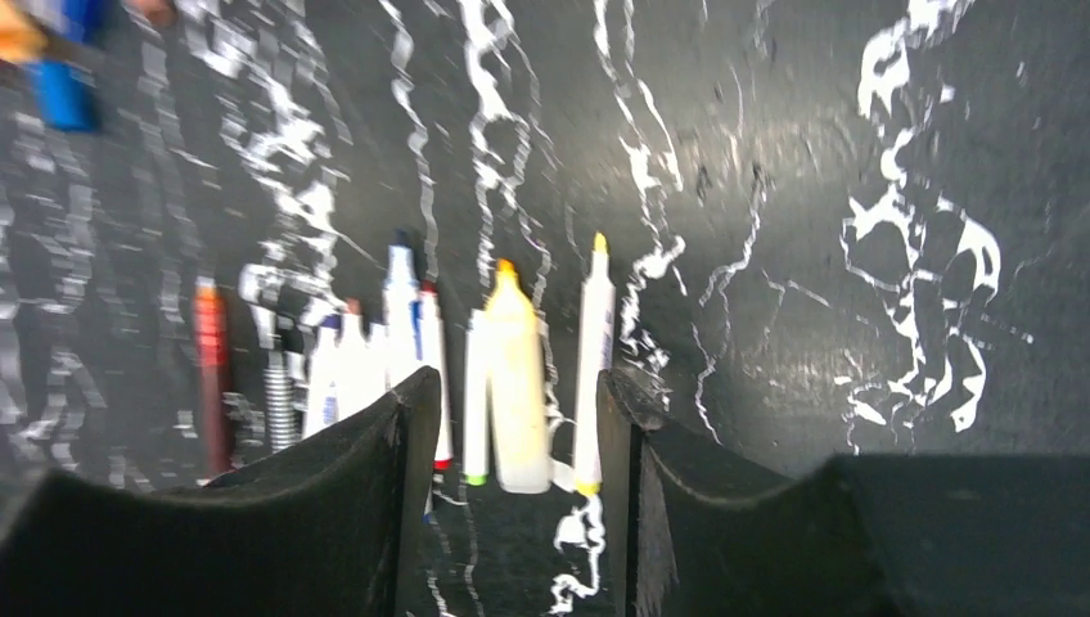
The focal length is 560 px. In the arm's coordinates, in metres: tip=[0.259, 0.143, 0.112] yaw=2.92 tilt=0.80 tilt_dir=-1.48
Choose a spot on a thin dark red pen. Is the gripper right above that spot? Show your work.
Thin dark red pen: at (210, 302)
Where the gripper would land: (587, 331)
Offset right in the picture ≈ -0.196 m
Offset up in the picture ≈ 0.007 m
Picture right, in the arm's axes = (cos(yaw), sin(yaw)) = (cos(2.92), sin(2.92)) = (-0.976, 0.220)
Picture up, in the arm's axes = (-sin(yaw), cos(yaw)) = (-0.220, -0.976)
Move = offset right × picture right + offset up × picture up = -0.196 × (-0.976, 0.220) + 0.007 × (-0.220, -0.976) = (0.190, -0.050) m
New position = tip + move = (0.259, 0.143) + (0.190, -0.050) = (0.449, 0.093) m
Distance to move = √(0.190² + (-0.050)²) = 0.196 m
Lined up (within 0.02 m)? 0.196 ≥ 0.02, so no
